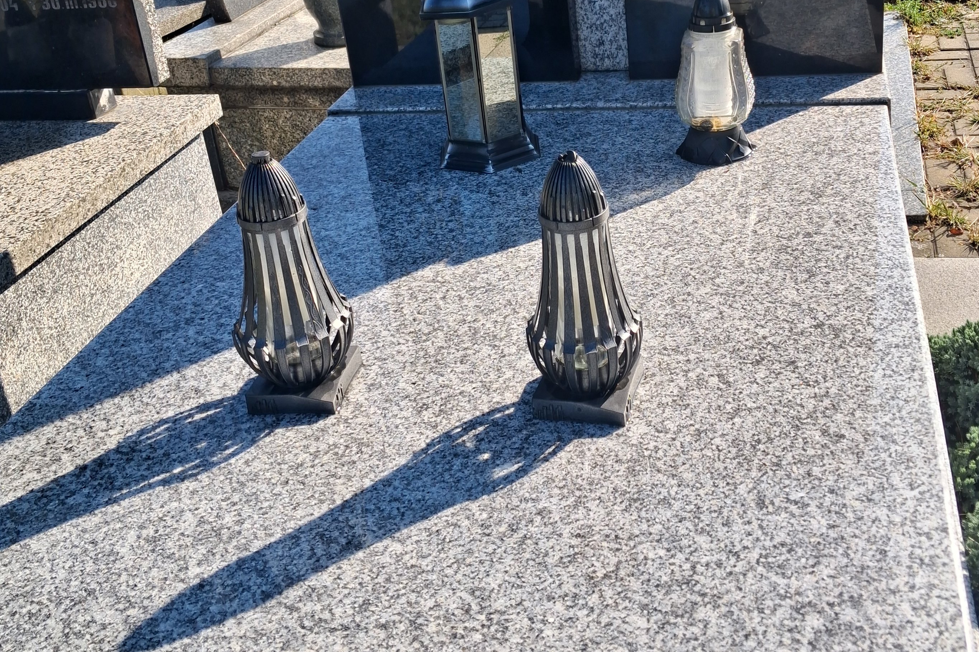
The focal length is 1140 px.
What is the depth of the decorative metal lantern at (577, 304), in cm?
117.7
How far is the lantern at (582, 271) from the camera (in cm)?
117.7
